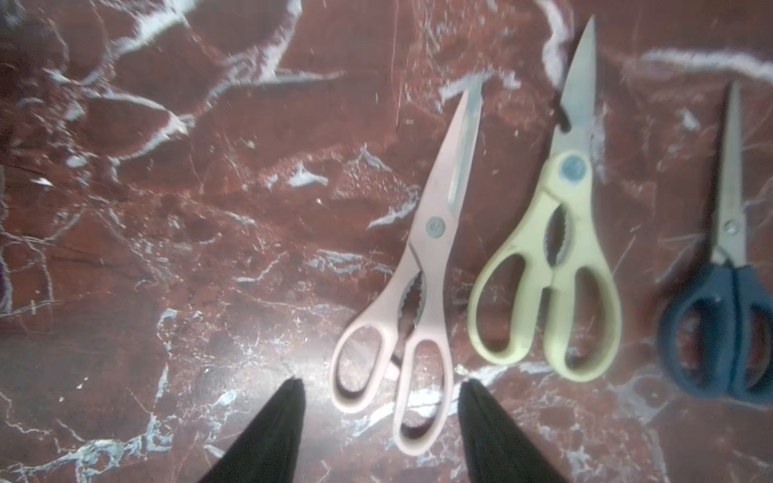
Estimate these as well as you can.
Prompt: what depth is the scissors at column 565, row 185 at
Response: Approximately 6 inches

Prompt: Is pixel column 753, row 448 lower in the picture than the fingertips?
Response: Yes

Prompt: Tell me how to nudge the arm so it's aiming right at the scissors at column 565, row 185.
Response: Right by 4 inches / up by 2 inches

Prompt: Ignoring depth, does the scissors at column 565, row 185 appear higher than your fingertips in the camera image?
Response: Yes

